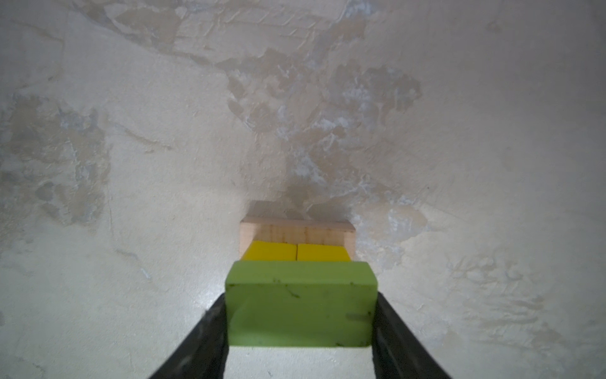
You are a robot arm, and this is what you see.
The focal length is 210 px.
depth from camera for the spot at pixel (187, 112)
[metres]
approx. 0.146 metres
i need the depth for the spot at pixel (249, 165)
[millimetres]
approx. 148 millimetres
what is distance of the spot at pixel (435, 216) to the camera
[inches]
approx. 5.9 inches
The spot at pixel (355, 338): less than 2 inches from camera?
nope
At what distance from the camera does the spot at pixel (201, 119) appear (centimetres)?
approx. 14.6 centimetres
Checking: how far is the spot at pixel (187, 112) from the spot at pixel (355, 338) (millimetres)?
approx. 157 millimetres
